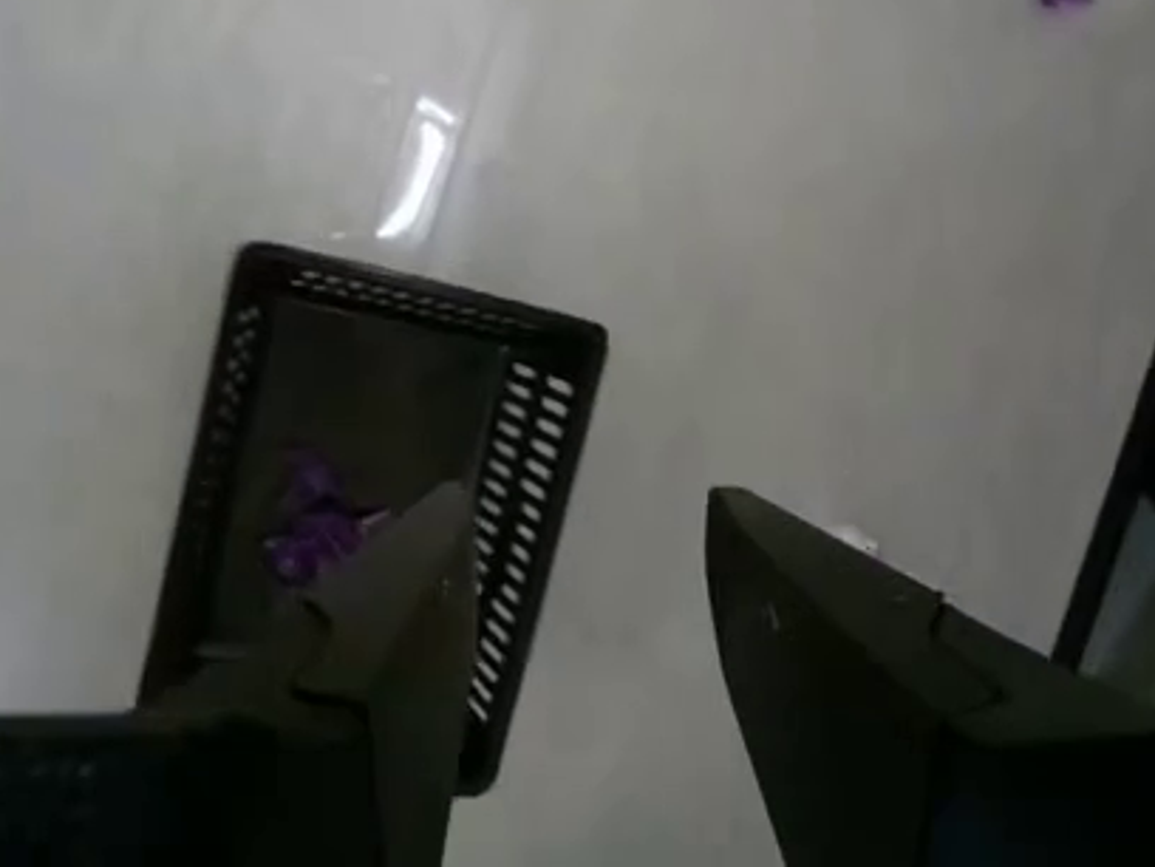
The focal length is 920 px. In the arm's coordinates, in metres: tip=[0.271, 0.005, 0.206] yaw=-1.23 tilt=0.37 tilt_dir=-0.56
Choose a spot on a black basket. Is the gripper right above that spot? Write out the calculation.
Black basket: at (525, 352)
Spot straight below the gripper: (363, 350)
Offset right in the picture: about 0.054 m
Offset up in the picture: about -0.001 m
Picture right, in the arm's axes = (cos(yaw), sin(yaw)) = (cos(-1.23), sin(-1.23)) = (0.334, -0.942)
Picture up, in the arm's axes = (-sin(yaw), cos(yaw)) = (0.942, 0.334)
Move = offset right * picture right + offset up * picture up = 0.054 * (0.334, -0.942) + (-0.001) * (0.942, 0.334) = (0.017, -0.051) m
Target = tip + move = (0.271, 0.005) + (0.017, -0.051) = (0.288, -0.046) m
Length of the move = sqrt(0.017^2 + (-0.051)^2) = 0.054 m
Lined up (within 0.02 m)? 0.054 >= 0.02, so no
